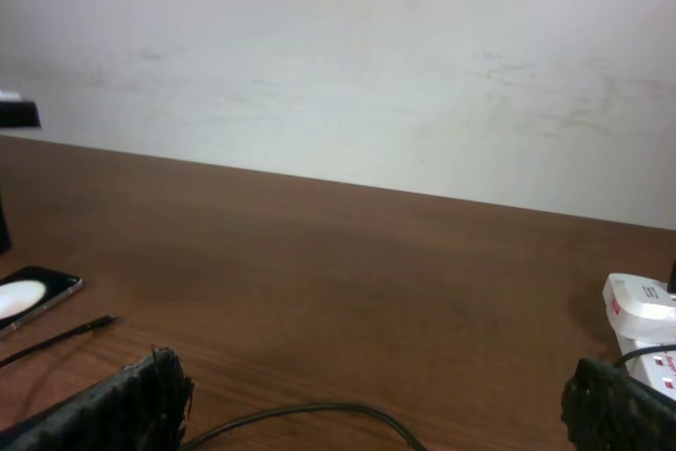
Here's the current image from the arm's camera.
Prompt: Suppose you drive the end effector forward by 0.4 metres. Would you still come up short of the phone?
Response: Nope

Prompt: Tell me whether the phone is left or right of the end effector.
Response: Left

